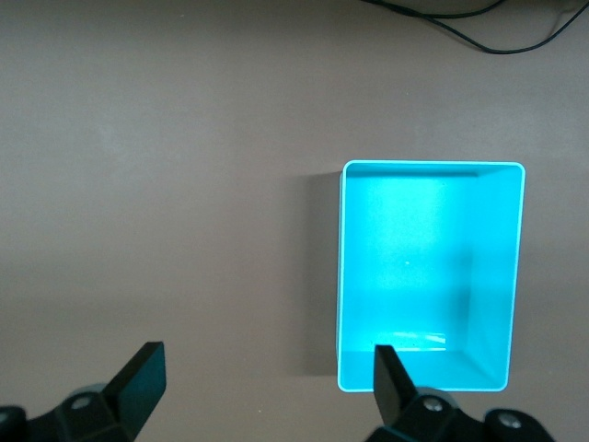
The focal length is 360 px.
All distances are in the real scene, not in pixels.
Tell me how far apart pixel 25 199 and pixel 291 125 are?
0.441 metres

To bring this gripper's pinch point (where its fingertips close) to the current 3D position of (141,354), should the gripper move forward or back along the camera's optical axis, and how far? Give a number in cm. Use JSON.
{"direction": "back", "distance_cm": 2.8}

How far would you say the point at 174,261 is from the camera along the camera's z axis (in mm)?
578

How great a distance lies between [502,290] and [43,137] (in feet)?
2.443

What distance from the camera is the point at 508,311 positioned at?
0.510 m

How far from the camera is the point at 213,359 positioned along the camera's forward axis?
23.46 inches

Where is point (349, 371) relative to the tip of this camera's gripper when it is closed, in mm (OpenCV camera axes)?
(89, 162, 364)

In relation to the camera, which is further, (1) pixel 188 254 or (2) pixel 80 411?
(1) pixel 188 254

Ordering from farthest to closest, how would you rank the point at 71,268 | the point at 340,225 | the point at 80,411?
the point at 71,268
the point at 340,225
the point at 80,411

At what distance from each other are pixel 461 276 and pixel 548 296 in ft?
0.509

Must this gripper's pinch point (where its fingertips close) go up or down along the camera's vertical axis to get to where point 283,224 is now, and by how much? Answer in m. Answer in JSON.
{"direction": "up", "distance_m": 0.057}

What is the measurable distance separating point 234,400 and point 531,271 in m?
0.545

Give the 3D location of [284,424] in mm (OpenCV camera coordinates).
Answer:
(-21, 349, 610)

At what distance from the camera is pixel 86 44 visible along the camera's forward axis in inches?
21.29

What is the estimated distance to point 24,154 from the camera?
55.7 cm

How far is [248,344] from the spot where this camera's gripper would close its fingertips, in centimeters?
45.9

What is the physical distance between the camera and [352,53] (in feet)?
1.796

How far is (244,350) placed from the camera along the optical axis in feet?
1.952

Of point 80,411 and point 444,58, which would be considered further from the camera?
point 444,58

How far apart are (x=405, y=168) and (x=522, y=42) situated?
0.904 feet

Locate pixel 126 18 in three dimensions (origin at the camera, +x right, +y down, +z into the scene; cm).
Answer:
(-26.0, -31.0, 53.8)

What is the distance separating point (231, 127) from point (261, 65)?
0.105 metres

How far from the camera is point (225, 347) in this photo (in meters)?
0.594

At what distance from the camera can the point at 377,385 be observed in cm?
13.9

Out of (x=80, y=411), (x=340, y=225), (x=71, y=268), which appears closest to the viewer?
(x=80, y=411)

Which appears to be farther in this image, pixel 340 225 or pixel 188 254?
pixel 188 254

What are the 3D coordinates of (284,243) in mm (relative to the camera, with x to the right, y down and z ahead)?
(-19, 34, 577)
